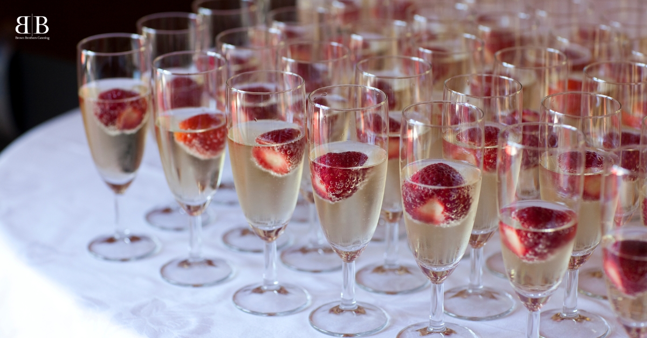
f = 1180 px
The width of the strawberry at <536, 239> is 4 cm.
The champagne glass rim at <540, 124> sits 71 cm from the camera.
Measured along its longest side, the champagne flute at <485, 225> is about 17 cm.
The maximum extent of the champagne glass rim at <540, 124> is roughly 5 cm.
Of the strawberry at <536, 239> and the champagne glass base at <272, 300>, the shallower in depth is the strawberry.
